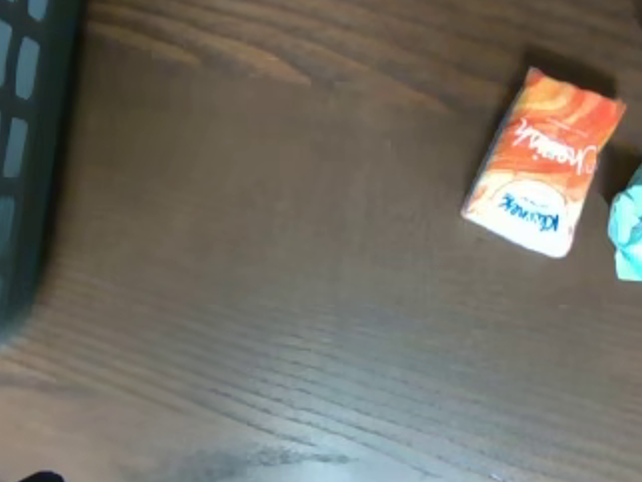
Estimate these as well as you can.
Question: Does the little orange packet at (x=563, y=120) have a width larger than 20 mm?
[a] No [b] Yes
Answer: [b]

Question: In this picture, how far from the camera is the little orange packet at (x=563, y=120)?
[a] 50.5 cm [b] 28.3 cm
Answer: [b]

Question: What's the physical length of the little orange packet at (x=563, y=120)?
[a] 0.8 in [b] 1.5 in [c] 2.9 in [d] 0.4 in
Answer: [c]

